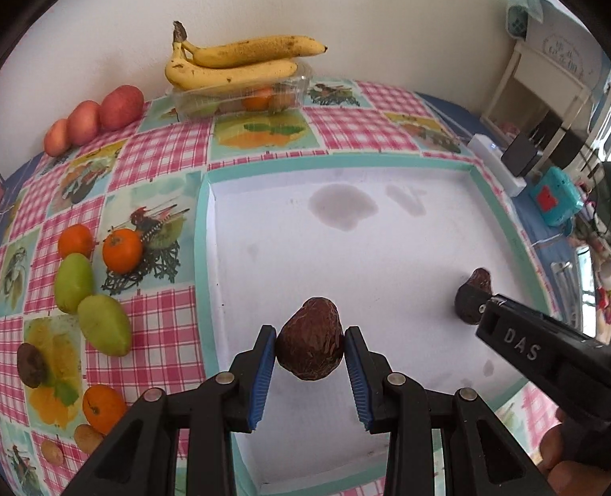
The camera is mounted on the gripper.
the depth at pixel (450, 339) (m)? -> 0.157 m.
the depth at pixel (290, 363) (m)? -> 0.103 m.
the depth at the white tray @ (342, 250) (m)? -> 0.186 m.
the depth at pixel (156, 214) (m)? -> 0.192 m.
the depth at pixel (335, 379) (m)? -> 0.139 m.
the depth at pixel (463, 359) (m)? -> 0.149 m.
